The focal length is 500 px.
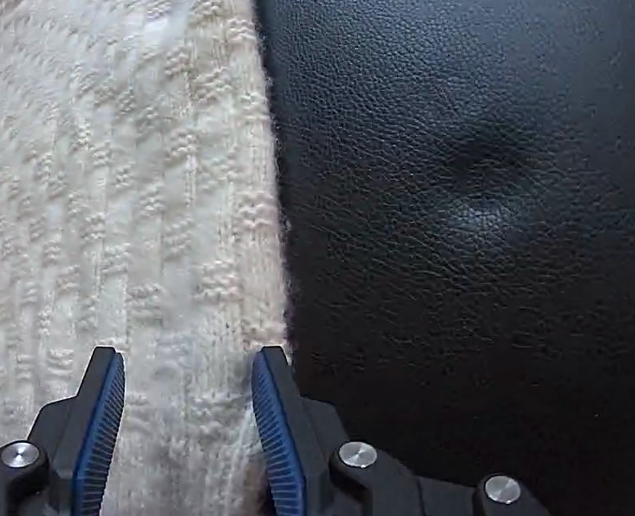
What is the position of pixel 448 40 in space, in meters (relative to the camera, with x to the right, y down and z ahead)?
(0.041, -0.060, 0.130)

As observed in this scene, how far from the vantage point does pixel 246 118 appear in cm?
15.3

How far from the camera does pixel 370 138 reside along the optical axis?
140 mm

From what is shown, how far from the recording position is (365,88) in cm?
14.4

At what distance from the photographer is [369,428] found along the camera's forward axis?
0.396ft

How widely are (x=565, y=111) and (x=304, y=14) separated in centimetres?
10.0

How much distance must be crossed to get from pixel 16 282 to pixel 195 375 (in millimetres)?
135

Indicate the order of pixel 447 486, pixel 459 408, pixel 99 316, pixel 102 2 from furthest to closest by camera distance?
pixel 102 2, pixel 99 316, pixel 459 408, pixel 447 486

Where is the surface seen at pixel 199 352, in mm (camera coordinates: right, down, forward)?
(-32, 26, 134)

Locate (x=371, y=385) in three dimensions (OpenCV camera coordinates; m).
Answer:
(0.015, 0.032, 0.124)

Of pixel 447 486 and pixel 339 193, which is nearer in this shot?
pixel 447 486

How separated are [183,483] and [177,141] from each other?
0.368 feet

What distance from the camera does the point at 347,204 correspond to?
0.139 m

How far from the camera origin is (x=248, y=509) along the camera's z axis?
0.115 meters

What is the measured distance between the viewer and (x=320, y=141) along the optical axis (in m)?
0.150

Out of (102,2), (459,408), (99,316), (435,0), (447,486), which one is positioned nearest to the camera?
(447,486)

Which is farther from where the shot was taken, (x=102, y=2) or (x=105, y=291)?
(x=102, y=2)

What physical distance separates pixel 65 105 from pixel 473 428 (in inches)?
9.25

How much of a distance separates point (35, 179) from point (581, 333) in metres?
0.243

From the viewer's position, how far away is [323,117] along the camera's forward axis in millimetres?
151

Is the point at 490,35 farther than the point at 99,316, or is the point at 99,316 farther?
the point at 99,316

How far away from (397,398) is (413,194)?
0.169 feet

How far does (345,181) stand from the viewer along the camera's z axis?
0.141 metres
